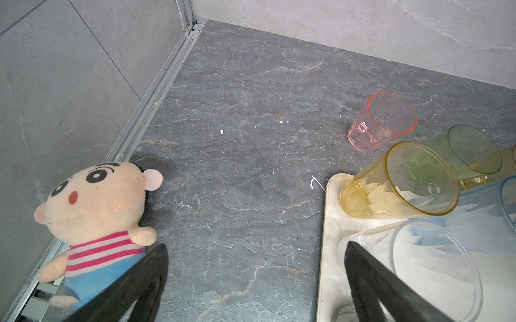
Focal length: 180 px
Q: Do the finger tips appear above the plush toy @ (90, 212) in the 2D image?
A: no
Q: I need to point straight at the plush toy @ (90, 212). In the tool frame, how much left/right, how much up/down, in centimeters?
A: 20.3 cm to the left / 7.0 cm down
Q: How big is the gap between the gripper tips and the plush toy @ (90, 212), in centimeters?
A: around 23.8 cm
